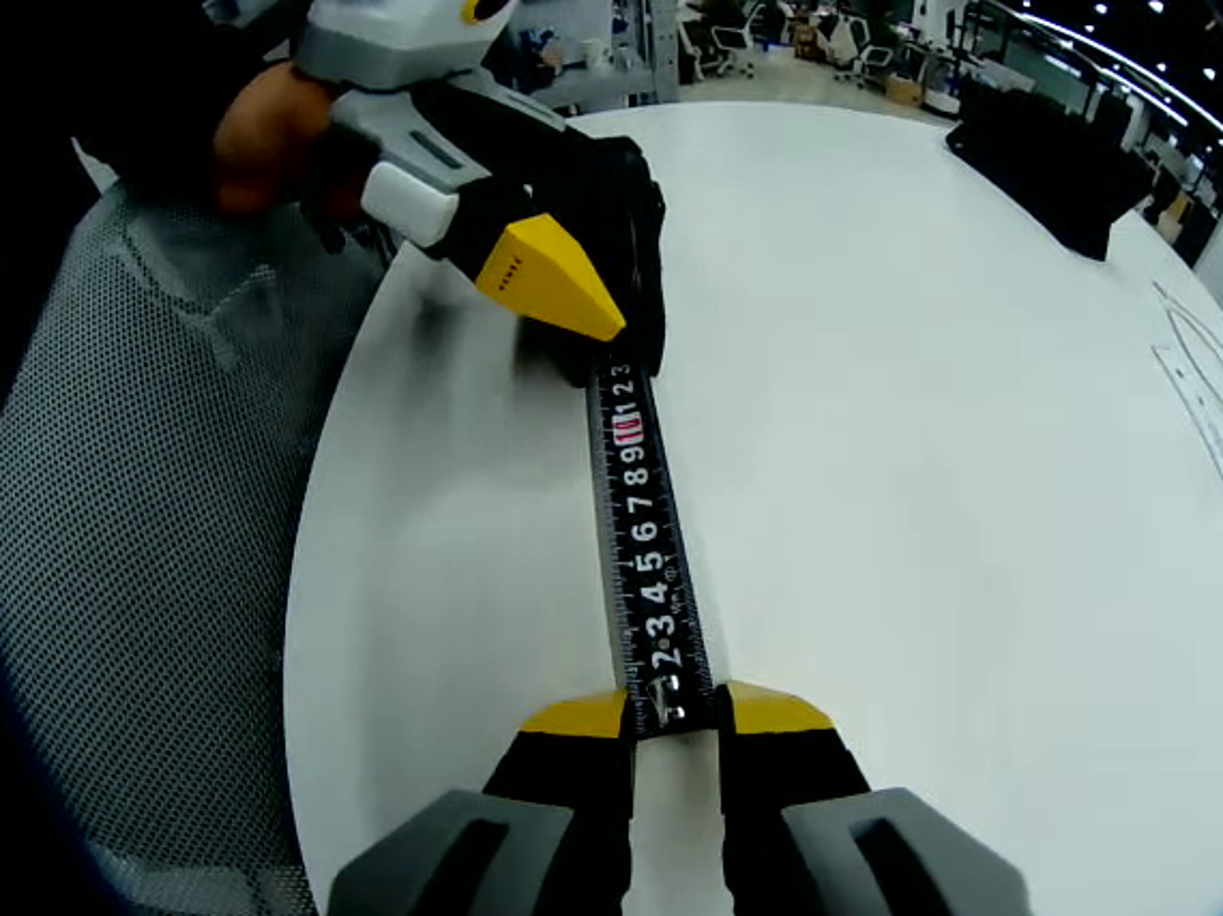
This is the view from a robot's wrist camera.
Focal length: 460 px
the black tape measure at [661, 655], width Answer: About 2.3 cm
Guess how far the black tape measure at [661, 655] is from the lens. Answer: About 11.8 cm
